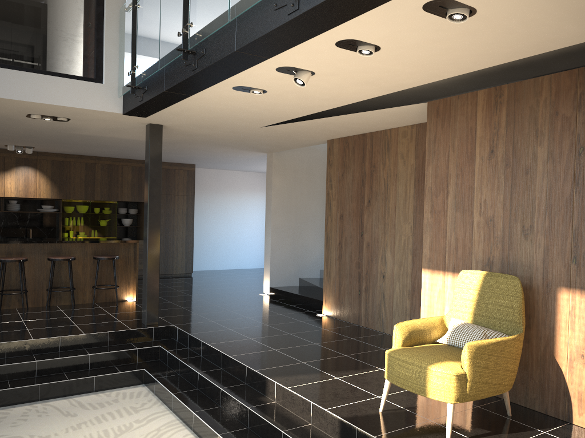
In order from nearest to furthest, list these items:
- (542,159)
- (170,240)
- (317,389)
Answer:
(542,159) < (317,389) < (170,240)

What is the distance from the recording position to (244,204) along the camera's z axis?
14.0m

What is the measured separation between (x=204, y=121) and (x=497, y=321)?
4.23 m

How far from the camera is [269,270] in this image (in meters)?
9.59

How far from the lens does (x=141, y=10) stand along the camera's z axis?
527 centimetres

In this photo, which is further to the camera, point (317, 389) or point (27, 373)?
point (27, 373)

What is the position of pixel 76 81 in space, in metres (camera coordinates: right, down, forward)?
(-2.47, -1.65, 5.79)

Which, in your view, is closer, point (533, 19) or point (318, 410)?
point (533, 19)

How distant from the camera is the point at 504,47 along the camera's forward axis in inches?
134

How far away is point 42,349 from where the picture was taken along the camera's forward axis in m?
5.94

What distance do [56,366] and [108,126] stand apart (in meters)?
3.27

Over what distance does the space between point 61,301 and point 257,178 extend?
720 centimetres

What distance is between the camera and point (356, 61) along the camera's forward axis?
150 inches

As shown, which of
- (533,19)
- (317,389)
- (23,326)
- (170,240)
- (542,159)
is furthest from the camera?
(170,240)

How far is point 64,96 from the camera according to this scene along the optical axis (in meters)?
5.73

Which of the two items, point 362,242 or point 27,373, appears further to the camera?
point 362,242

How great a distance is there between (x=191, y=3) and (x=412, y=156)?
130 inches

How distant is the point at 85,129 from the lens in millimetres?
7334

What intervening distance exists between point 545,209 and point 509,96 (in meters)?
1.02

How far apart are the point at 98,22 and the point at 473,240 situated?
488 cm

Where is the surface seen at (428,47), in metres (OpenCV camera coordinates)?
(0.92, -1.22, 3.44)

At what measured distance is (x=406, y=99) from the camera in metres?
6.34

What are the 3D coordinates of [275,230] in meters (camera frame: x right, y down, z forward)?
(-0.32, 0.09, 9.59)
